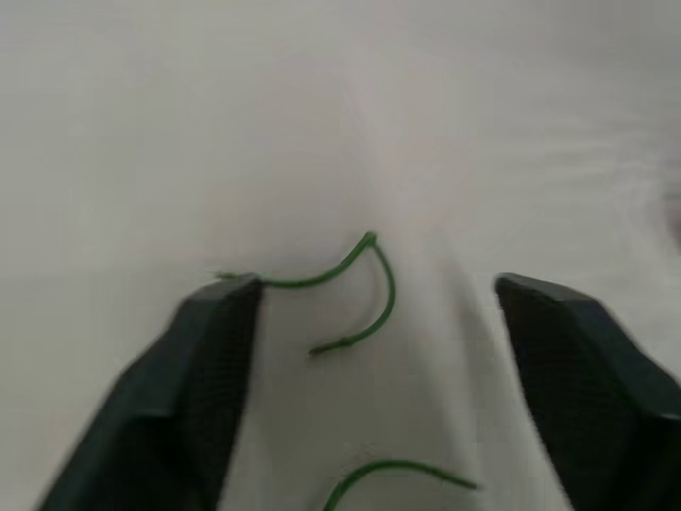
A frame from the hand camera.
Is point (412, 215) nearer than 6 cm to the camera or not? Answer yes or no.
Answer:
no
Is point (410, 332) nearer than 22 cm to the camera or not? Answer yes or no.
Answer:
yes
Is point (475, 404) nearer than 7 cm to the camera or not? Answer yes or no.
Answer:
no
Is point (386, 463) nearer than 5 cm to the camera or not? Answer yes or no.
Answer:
no
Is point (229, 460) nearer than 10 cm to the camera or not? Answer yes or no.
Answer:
yes
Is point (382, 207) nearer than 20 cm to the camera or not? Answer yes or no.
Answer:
yes
